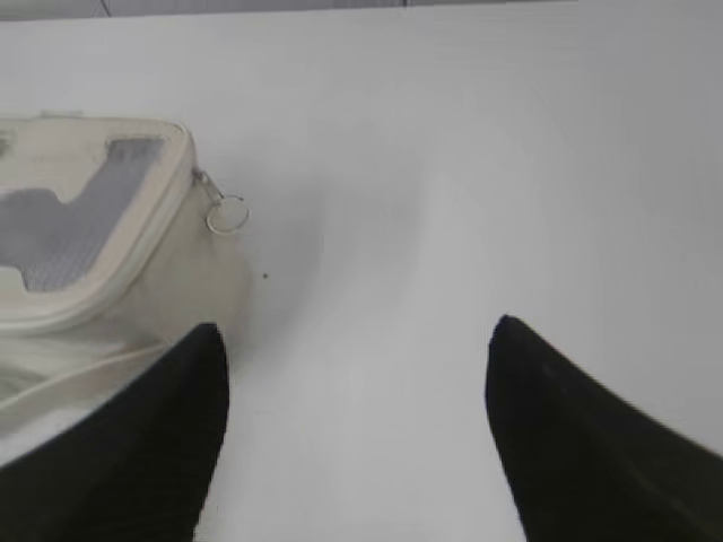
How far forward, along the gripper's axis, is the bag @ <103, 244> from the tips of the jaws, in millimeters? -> Approximately 164 mm.
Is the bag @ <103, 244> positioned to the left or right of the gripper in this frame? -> Left, that's it.
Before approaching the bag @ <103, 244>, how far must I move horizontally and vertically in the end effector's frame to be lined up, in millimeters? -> Move the gripper 127 mm to the left and 41 mm down.
